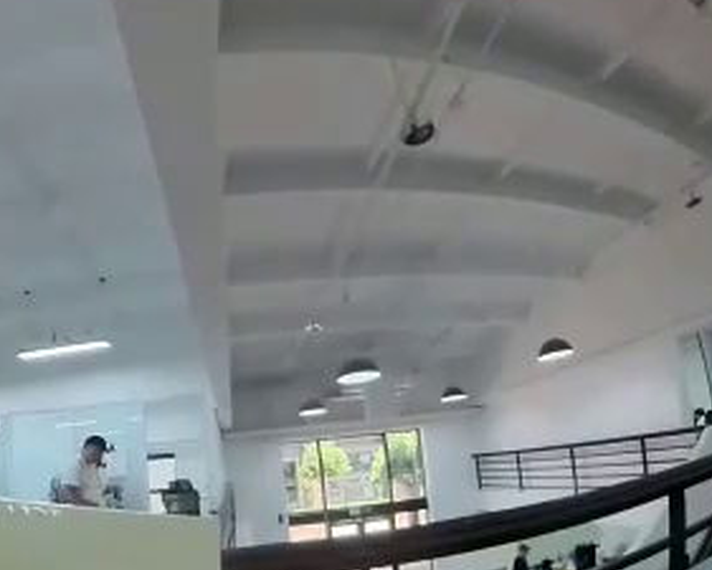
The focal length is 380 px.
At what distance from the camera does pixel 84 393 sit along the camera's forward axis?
13.727 feet

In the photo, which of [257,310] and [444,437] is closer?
[257,310]

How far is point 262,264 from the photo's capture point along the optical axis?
446.8cm

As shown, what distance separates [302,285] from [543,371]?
13.917 ft

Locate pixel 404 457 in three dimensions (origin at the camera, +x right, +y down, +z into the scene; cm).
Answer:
(93.8, 282.1, 626.3)

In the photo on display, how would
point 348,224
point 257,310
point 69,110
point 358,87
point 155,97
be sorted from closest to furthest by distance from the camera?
1. point 155,97
2. point 69,110
3. point 358,87
4. point 348,224
5. point 257,310

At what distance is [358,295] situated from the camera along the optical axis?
18.282 feet

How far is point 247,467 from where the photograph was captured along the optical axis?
5620mm

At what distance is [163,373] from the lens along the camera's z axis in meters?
4.67

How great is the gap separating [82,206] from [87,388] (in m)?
2.82

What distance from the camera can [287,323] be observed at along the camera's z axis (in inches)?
214.27

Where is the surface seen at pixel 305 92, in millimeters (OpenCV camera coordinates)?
(-291, -1381, 2805)

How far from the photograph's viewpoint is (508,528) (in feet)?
2.75

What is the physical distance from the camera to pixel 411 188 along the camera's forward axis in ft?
12.70

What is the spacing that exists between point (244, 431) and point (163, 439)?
1540 millimetres

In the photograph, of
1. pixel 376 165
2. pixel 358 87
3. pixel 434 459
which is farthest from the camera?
pixel 434 459

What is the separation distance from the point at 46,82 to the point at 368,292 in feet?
14.48

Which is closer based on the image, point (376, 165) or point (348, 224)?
point (376, 165)

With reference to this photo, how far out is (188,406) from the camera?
483.1 cm

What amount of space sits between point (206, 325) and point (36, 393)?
3.88 m

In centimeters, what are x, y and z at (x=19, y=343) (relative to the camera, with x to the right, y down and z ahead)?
(-463.6, 51.9, 401.9)

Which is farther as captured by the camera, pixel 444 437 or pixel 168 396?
pixel 444 437

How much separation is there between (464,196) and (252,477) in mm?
5016
